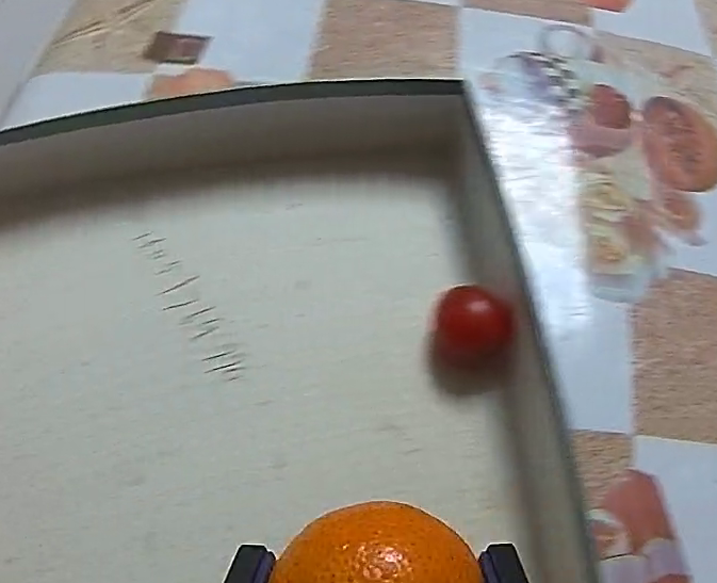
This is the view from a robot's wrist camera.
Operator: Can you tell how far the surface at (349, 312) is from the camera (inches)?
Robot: Estimated at 8.2 inches.
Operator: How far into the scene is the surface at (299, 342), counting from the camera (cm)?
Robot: About 20.2 centimeters.
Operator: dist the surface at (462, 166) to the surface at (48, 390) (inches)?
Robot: Close to 6.2 inches.
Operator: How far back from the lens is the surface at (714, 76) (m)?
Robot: Somewhere near 0.278 meters.
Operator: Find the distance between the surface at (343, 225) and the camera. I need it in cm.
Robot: 22.3 centimeters from the camera.
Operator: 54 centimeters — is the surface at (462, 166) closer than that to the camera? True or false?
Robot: True
